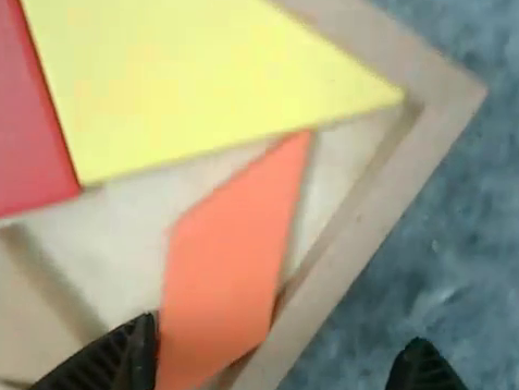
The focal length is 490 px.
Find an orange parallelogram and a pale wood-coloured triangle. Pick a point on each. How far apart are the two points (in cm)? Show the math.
Orange parallelogram: at (227, 270), depth ≈ 11.1 cm
Pale wood-coloured triangle: at (31, 319), depth ≈ 11.6 cm
Offset in the image plane ≈ 4.7 cm
Depth offset = 11.6 - 11.1 = 0.5 cm
Total distance = √(offset in the image plane² + depth offset²) = √(4.7² + 0.5²) = 4.7 cm
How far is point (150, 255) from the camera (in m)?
0.12
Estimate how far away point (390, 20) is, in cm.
9.6
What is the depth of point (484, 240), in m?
0.12
